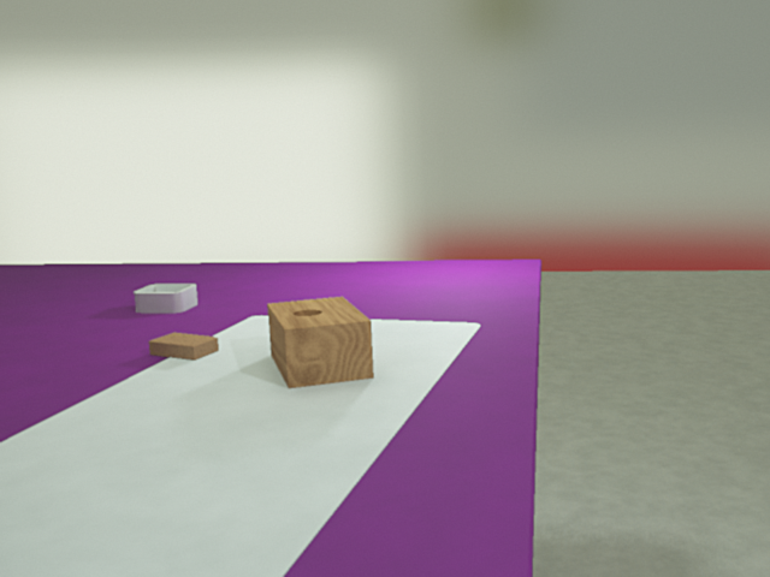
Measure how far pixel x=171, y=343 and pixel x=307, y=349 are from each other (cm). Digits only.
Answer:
20.5
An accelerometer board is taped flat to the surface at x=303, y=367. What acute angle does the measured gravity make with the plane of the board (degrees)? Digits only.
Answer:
0
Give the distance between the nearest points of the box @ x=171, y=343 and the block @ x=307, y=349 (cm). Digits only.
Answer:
6.7
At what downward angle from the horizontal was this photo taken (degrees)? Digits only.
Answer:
11
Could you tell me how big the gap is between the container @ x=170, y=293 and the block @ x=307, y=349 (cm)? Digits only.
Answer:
29.5
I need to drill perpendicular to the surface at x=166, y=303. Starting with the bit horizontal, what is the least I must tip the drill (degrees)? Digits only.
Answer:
0
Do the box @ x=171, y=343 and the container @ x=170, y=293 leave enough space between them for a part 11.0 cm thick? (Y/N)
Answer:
Y
